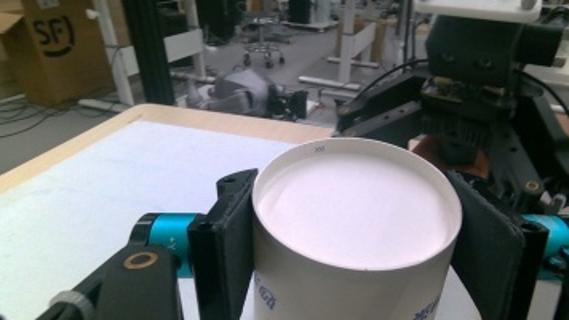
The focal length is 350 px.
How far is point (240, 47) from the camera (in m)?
3.592
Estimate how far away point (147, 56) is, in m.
1.198
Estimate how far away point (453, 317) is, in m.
0.280
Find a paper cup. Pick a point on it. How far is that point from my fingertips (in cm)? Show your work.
Where the fingertips would meet: pixel (351, 210), depth ≈ 11.2 cm
Paper cup: pixel (358, 205), depth ≈ 9.6 cm
Ahead = object depth − fingertip depth = 9.6 − 11.2 = -1.6 cm
Right of the fingertips ≈ 0.0 cm
Down from the fingertips ≈ -0.2 cm
Straight-line distance = √(ahead² + right² + down²) = √((-1.6)² + 0.0² + (-0.2)²) = 1.6 cm
